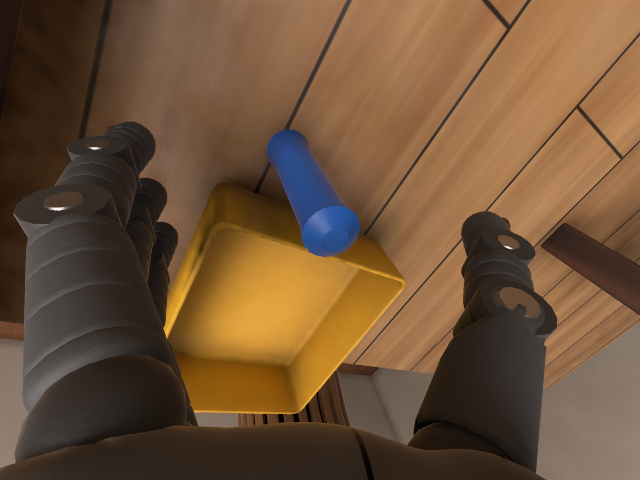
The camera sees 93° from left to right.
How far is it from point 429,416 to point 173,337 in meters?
0.23

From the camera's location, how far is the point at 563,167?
247 mm

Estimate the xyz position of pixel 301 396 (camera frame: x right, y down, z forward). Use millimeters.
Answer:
(-16, 136, 262)

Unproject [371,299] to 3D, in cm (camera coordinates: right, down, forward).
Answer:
(3.8, 4.4, 22.3)

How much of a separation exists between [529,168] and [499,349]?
0.723 feet

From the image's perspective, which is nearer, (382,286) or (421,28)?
(421,28)

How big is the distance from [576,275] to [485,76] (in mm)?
290

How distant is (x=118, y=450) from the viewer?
0.03m

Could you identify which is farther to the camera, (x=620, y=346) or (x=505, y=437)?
(x=620, y=346)

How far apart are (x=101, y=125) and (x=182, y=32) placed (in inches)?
2.38

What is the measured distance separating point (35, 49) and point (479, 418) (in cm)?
20.4

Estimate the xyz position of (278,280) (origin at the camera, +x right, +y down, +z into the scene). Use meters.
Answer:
(-0.032, 0.031, 0.233)

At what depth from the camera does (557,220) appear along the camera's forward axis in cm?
28.3

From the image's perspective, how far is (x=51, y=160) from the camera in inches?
6.01

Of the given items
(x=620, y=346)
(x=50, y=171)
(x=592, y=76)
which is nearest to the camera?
(x=50, y=171)

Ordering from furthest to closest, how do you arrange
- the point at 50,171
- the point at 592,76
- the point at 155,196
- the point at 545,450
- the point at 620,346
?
1. the point at 545,450
2. the point at 620,346
3. the point at 592,76
4. the point at 50,171
5. the point at 155,196

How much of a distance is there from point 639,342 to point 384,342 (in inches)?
47.45

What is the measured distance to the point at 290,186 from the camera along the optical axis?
5.15 inches

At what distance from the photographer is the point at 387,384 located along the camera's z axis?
180.5 cm

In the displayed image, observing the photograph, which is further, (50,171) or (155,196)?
(50,171)

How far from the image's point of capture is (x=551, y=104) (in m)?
0.21

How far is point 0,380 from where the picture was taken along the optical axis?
999 mm

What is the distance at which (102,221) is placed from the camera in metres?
0.07
